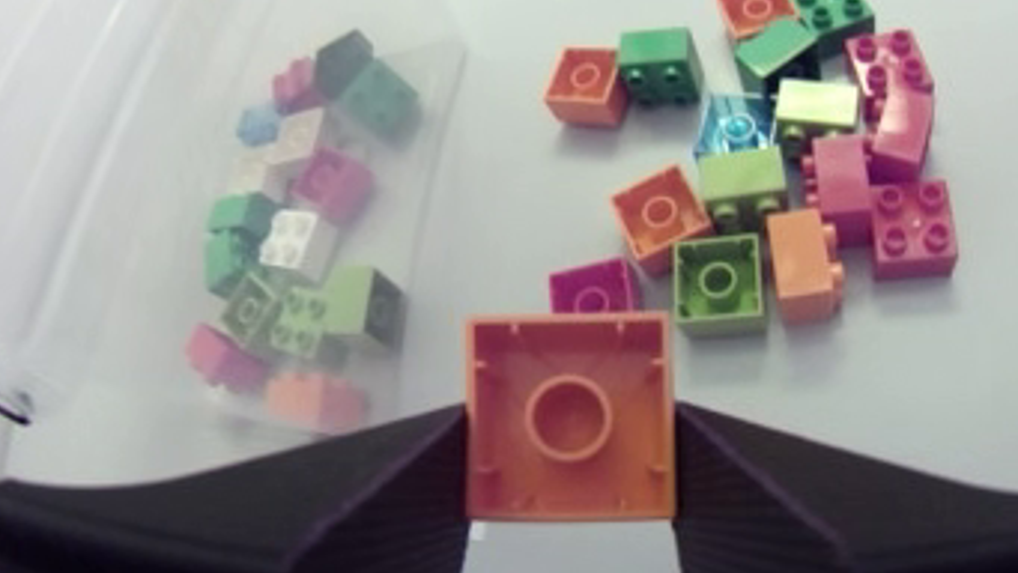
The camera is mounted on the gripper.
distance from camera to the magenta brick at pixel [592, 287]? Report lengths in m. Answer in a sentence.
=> It's roughly 0.254 m from the lens.
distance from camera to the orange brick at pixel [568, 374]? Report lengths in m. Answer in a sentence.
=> It's roughly 0.104 m from the lens.
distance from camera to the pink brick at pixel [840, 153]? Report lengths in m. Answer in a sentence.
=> It's roughly 0.231 m from the lens.
